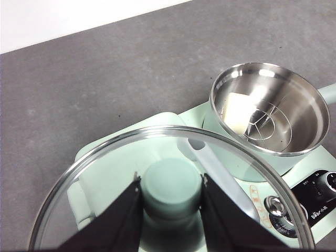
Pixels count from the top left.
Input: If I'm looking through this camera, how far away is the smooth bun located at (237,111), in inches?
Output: 13.6 in.
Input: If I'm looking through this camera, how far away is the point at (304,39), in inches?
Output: 25.3 in.
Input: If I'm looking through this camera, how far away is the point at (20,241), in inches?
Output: 13.1 in.
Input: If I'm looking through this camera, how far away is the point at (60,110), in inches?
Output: 18.2 in.
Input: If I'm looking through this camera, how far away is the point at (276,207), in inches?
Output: 12.5 in.
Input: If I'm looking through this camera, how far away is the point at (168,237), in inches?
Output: 4.1 in.
